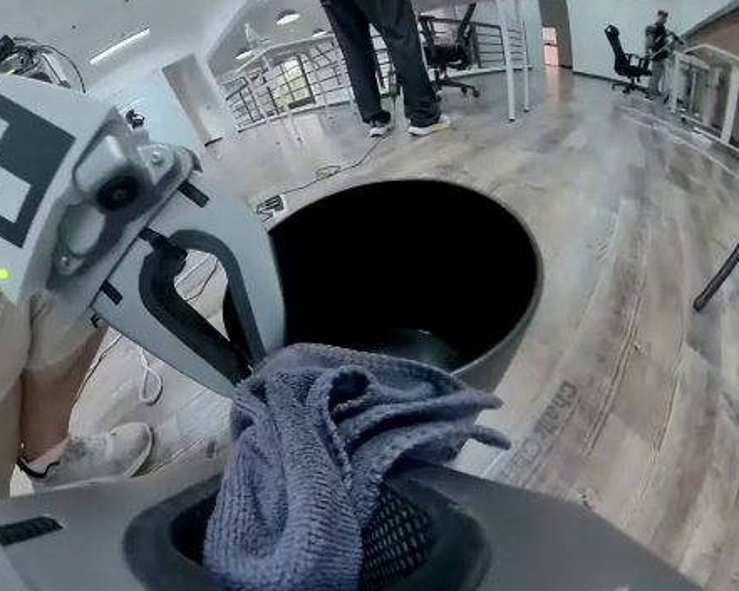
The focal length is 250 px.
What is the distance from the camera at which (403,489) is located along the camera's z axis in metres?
0.06

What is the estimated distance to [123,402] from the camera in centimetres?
39.7

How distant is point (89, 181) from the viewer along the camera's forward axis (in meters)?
0.06

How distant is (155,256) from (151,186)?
3.4cm

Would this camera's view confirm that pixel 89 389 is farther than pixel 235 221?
Yes

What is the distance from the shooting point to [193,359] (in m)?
0.10

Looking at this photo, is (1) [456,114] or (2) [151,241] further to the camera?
(1) [456,114]

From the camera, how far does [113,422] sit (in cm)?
35.9

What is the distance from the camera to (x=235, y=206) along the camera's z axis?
10.7 cm

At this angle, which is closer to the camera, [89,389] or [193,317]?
[193,317]

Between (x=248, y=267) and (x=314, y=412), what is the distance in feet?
0.25

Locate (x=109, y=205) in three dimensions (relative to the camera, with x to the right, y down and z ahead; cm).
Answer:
(-10.5, -4.3, 7.0)

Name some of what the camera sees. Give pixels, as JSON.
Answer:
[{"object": "cloth", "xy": [312, 472]}]

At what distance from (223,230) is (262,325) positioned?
0.165 ft

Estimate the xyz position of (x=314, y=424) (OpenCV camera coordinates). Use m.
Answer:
(-0.017, 0.042, 0.074)

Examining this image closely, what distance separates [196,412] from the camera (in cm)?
36.6

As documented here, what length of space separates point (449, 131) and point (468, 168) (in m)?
0.60

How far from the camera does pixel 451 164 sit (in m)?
0.91
